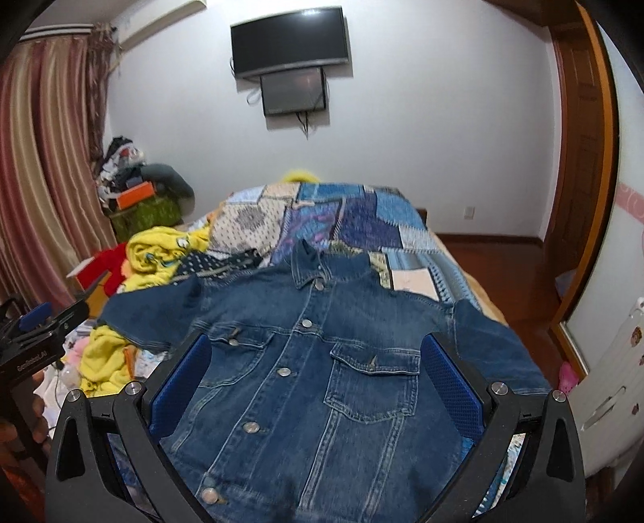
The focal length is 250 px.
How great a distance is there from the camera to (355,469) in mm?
174

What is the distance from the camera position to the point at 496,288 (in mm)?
1238

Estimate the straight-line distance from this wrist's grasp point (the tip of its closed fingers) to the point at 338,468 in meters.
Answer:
0.16

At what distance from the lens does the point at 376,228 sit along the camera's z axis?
76.4 cm

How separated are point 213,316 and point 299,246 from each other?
232 millimetres

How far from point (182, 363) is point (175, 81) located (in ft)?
6.83

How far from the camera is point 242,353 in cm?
36.3

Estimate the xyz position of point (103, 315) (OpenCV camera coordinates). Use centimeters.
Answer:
(-57.2, 13.4, 48.6)

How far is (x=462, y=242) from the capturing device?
5.602 feet

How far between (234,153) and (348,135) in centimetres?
79.7

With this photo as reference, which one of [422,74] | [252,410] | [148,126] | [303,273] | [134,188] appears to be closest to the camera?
[252,410]

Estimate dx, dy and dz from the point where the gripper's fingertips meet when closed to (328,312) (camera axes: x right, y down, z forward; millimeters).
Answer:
(24, 45, 302)

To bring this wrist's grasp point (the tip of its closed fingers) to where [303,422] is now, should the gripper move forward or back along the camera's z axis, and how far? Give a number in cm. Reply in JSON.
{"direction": "forward", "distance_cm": 10.3}

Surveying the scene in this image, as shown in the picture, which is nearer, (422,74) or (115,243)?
(422,74)

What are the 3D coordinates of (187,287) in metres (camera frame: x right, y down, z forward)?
(-0.274, 0.045, 0.489)

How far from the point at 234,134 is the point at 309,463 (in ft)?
5.87

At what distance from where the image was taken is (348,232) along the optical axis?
716 millimetres

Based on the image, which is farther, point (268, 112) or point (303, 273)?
point (268, 112)

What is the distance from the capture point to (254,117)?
141.4cm

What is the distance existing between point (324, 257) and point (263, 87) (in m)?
1.34

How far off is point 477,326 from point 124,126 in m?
2.56

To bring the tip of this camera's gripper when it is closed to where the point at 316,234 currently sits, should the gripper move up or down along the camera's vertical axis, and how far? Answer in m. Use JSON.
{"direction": "up", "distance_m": 0.129}

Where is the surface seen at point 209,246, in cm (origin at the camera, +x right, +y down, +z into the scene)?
(-33.7, -6.4, 74.9)

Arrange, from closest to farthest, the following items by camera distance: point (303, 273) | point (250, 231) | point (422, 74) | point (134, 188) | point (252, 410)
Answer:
point (252, 410), point (303, 273), point (250, 231), point (422, 74), point (134, 188)

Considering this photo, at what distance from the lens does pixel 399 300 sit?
1.494 feet

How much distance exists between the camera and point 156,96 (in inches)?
51.48
